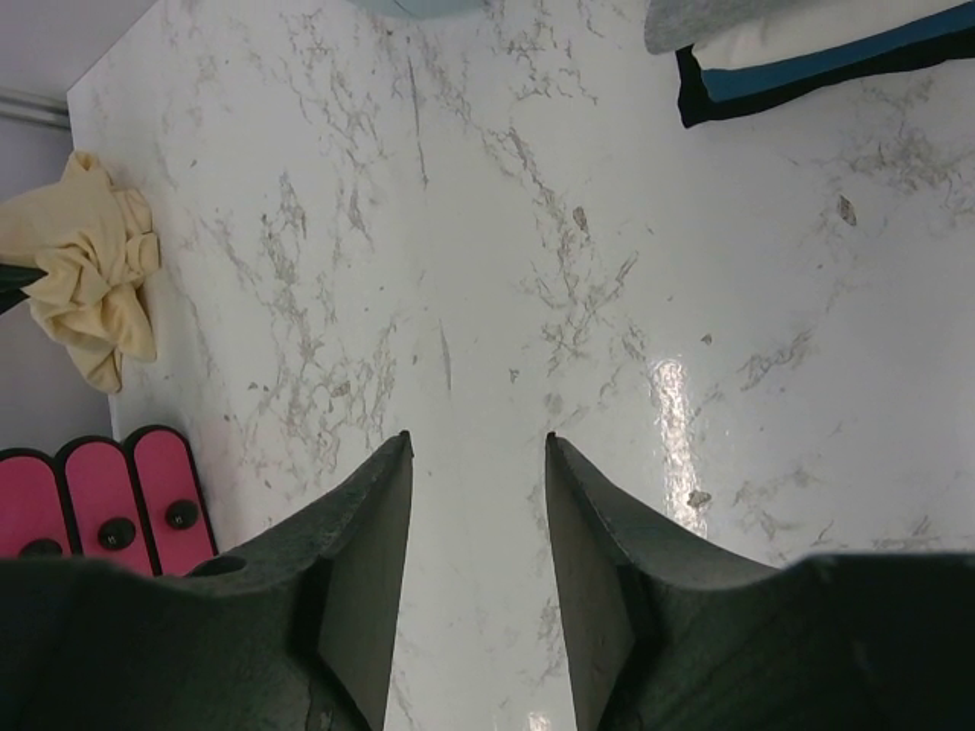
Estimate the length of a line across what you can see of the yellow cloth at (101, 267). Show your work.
True size: about 14.0 cm
Edge pixels: (32, 316), (151, 233)
Size in pixels = sqrt((151 - 32)^2 + (316 - 233)^2) = 145 px
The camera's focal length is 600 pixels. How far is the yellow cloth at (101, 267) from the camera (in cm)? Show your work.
Distance from the camera = focal length * true size / size in pixels = 600 * 14.0 / 145 = 57.9 cm
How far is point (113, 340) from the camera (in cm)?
64.8
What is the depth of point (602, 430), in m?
0.334
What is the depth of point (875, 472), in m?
0.255
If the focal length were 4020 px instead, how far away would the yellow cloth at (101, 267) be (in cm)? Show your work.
Distance from the camera = focal length * true size / size in pixels = 4020 * 14.0 / 145 = 388.1 cm
